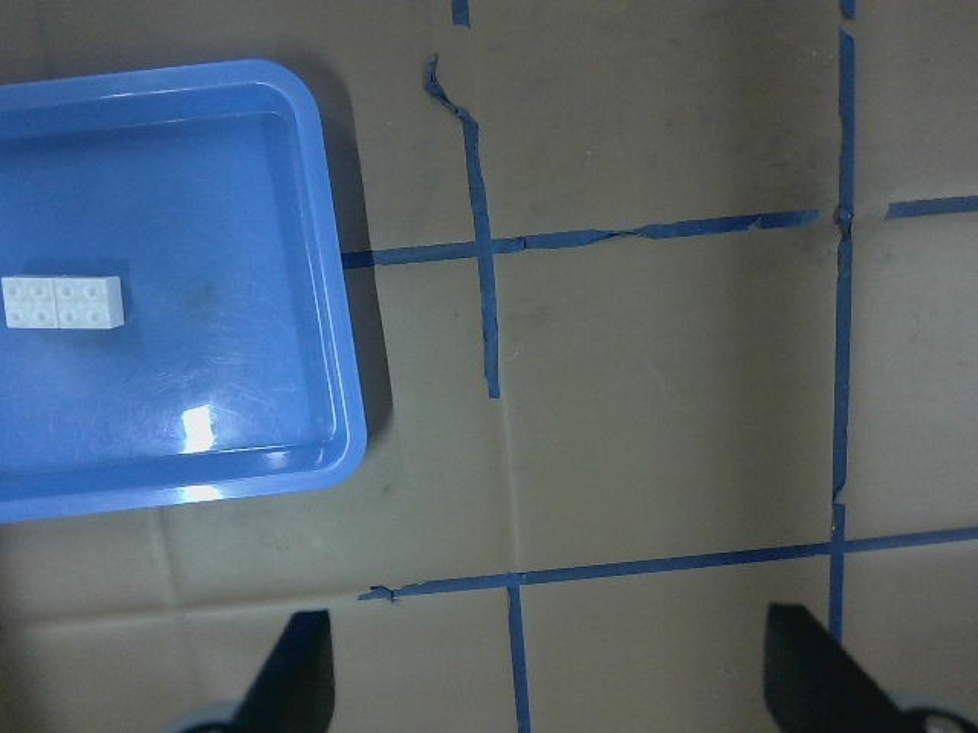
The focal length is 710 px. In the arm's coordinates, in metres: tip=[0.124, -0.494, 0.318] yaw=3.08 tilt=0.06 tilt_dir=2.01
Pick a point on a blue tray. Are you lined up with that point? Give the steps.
Blue tray: at (178, 182)
Going straight down, the gripper lands at: (497, 374)
Gap right in the image ≈ -0.199 m
Gap up in the image ≈ 0.130 m
Image right, in the arm's axes = (cos(yaw), sin(yaw)) = (cos(3.08), sin(3.08)) = (-0.998, 0.062)
Image up, in the arm's axes = (-sin(yaw), cos(yaw)) = (-0.062, -0.998)
Move = gap right * image right + gap up * image up = -0.199 * (-0.998, 0.062) + 0.130 * (-0.062, -0.998) = (0.191, -0.142) m
Target = tip + move = (0.124, -0.494) + (0.191, -0.142) = (0.315, -0.636) m
Length of the move = sqrt(0.191^2 + (-0.142)^2) = 0.238 m
Lined up (within 0.02 m)? 0.238 >= 0.02, so no
